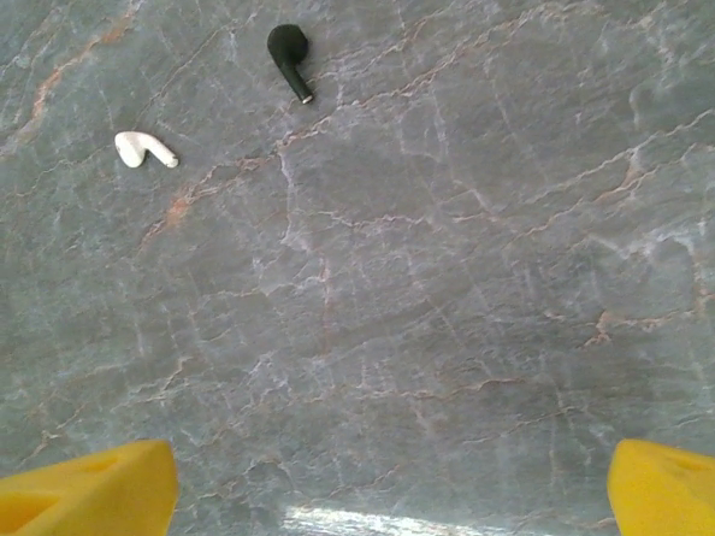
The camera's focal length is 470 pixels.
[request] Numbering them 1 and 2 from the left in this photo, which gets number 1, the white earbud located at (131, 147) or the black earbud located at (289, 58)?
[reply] The white earbud
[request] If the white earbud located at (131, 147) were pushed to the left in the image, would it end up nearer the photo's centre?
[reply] No
